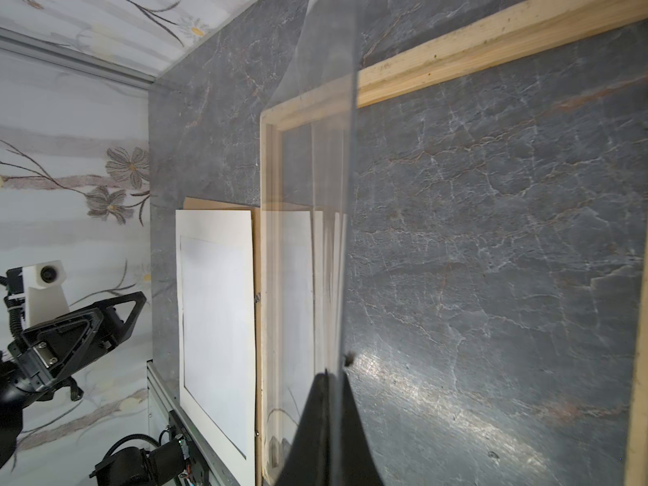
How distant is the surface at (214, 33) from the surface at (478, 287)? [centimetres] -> 51.4 centimetres
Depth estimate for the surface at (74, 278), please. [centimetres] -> 68.6 centimetres
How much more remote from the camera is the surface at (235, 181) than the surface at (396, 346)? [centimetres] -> 17.1 centimetres
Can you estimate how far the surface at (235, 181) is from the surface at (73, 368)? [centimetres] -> 28.9 centimetres
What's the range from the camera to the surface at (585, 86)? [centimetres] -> 14.5 centimetres
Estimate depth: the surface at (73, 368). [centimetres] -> 33.5 centimetres
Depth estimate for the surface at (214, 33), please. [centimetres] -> 43.9 centimetres
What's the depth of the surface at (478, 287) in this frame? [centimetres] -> 19.0 centimetres
